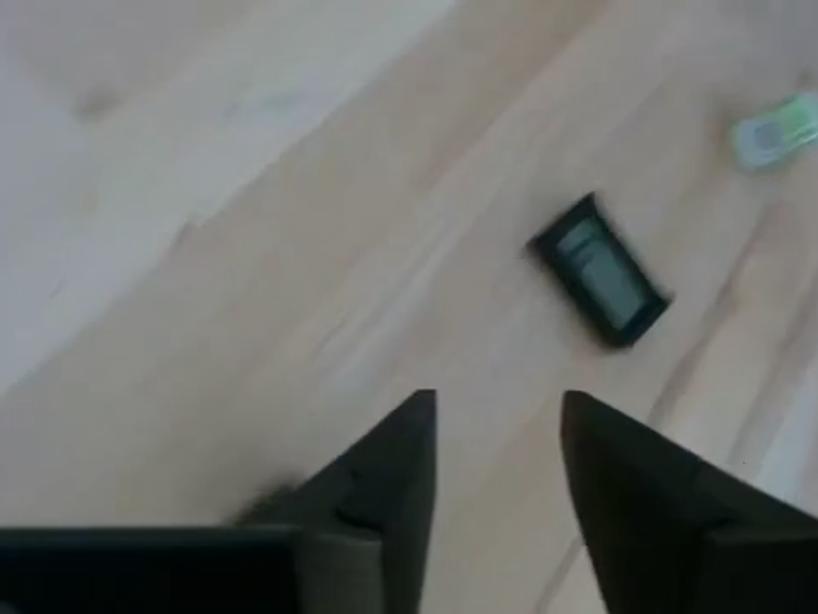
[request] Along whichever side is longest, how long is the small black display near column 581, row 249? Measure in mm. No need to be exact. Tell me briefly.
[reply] Somewhere around 60 mm.
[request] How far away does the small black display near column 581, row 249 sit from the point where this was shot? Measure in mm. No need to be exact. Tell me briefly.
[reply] Roughly 230 mm.
